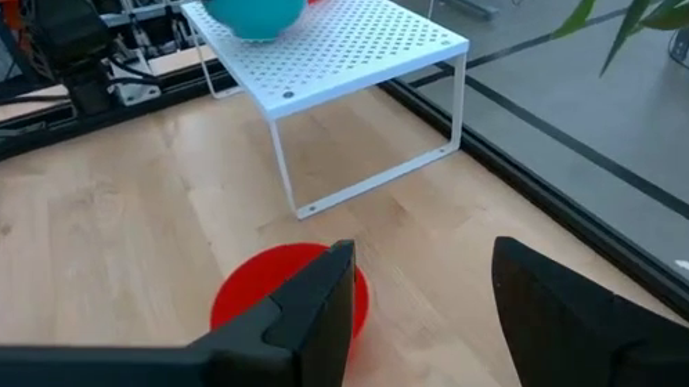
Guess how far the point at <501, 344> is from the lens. About 13.6 inches.
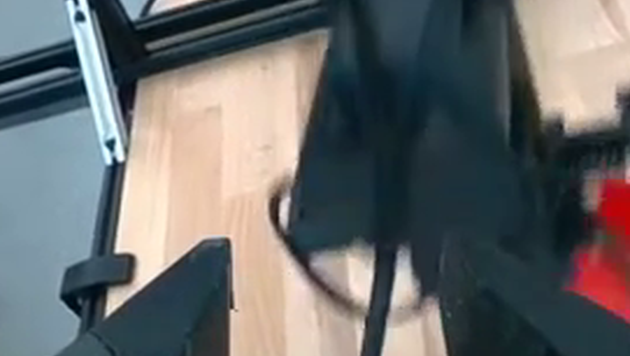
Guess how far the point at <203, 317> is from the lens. About 3.1 inches.
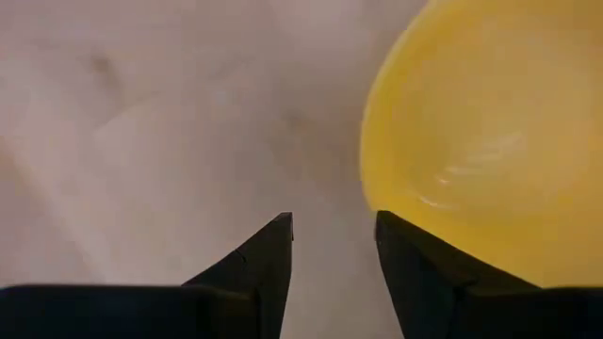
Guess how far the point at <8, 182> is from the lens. About 6.6 inches.
